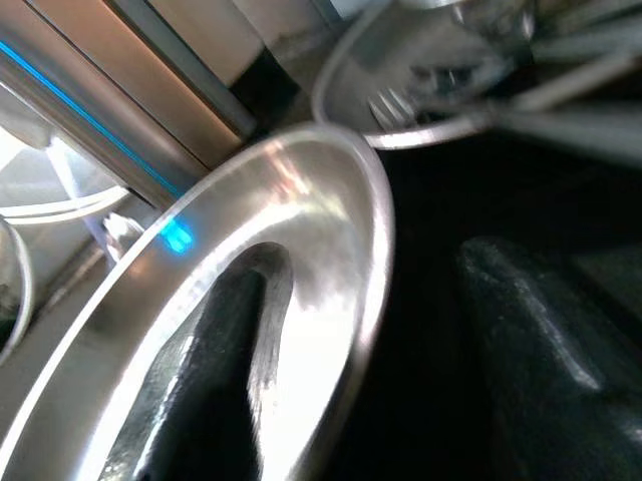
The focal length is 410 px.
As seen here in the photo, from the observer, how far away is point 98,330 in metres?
0.208

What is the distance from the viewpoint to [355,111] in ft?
0.646

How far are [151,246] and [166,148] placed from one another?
3.80 inches

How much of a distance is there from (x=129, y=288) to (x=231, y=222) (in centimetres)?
6.7

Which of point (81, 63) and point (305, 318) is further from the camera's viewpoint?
point (81, 63)

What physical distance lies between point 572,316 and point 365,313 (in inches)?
1.44

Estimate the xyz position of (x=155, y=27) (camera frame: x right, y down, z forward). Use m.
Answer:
(-0.107, -0.133, 0.255)

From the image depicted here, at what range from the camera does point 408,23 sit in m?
0.215

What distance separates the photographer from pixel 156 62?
0.845 feet

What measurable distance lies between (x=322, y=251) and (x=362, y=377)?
3.21 inches

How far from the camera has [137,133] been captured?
0.880ft

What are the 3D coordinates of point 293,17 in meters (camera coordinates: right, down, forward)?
(-0.036, -0.267, 0.491)

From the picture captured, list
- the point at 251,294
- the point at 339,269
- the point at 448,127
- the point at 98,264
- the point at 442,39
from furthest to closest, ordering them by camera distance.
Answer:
the point at 98,264, the point at 442,39, the point at 339,269, the point at 448,127, the point at 251,294

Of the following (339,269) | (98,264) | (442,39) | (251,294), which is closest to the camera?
(251,294)

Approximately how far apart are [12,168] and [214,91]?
0.289m

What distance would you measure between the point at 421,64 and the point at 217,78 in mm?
160

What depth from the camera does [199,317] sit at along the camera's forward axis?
0.069 metres

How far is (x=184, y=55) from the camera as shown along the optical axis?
0.268 metres

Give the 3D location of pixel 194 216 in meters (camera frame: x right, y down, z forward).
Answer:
(-0.066, -0.009, 0.206)

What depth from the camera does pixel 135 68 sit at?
0.253 metres

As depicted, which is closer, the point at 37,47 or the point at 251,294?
the point at 251,294

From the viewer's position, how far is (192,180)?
28.9cm

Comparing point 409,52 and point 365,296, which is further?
point 409,52
